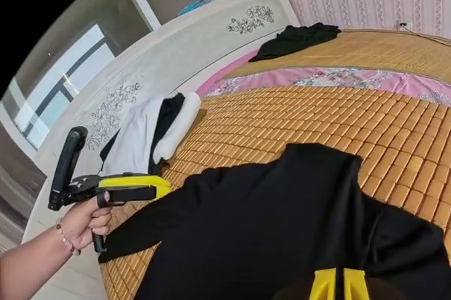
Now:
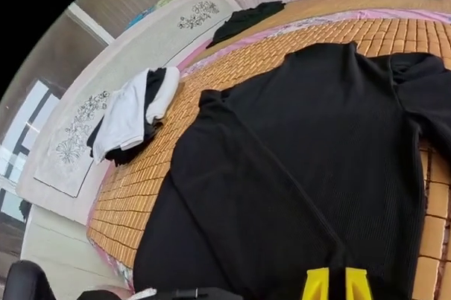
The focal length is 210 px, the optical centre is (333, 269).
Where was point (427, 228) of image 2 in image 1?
out of view
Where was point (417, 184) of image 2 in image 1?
out of view
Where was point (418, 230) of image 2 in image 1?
out of view
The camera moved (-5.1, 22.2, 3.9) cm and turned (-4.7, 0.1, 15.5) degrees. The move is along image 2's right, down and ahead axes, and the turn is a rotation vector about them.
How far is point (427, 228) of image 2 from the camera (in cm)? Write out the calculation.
Same point in image 1: out of view, so can't triangulate
Estimated depth ≈ 17.5 cm
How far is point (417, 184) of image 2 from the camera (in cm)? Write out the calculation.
Same point in image 1: out of view, so can't triangulate
Estimated depth ≈ 17.8 cm
